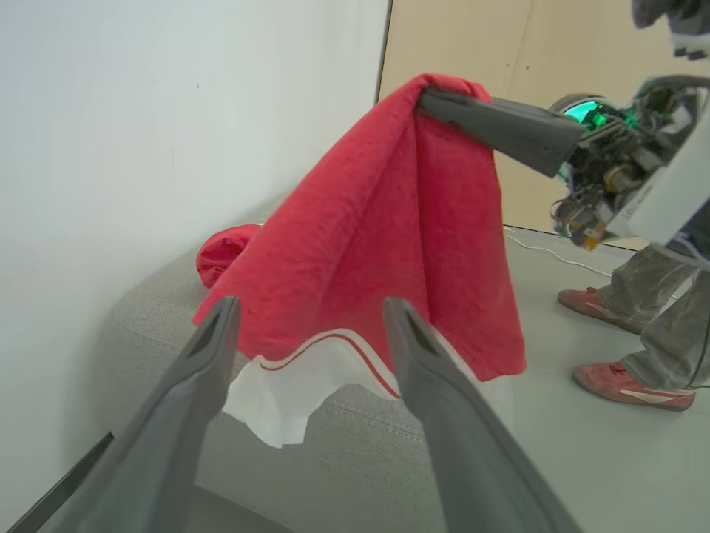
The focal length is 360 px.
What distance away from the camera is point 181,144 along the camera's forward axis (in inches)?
22.80

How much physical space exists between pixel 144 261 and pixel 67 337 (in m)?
0.160

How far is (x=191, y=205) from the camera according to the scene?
0.649 meters

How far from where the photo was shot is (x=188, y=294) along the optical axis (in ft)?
1.532

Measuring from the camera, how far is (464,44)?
5.006 ft

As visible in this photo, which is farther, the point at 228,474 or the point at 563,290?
the point at 563,290

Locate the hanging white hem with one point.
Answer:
(289, 386)

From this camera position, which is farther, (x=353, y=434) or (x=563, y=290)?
(x=563, y=290)

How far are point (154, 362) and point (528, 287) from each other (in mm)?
1295

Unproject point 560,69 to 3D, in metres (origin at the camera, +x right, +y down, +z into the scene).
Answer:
(0.840, -0.805, 1.499)

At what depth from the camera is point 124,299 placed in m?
0.464

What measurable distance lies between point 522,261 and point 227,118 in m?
1.317

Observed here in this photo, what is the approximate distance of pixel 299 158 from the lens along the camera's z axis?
105.9cm

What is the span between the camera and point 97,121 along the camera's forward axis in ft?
1.385

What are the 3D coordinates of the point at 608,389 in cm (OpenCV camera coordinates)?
(59.5, 29.0, 89.5)

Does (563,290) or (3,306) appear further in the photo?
(563,290)

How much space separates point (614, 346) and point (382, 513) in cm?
100.8

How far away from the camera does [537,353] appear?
1.046m
